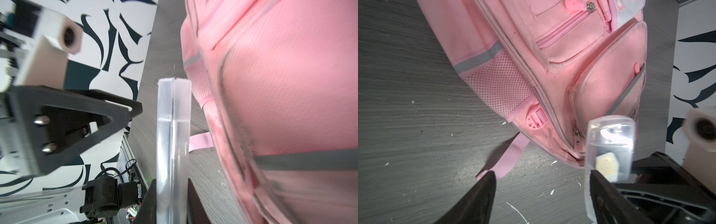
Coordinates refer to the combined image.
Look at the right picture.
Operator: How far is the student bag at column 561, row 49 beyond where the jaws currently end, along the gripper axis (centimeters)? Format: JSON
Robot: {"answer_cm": 10.5}
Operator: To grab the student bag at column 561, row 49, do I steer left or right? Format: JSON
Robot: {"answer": "right"}
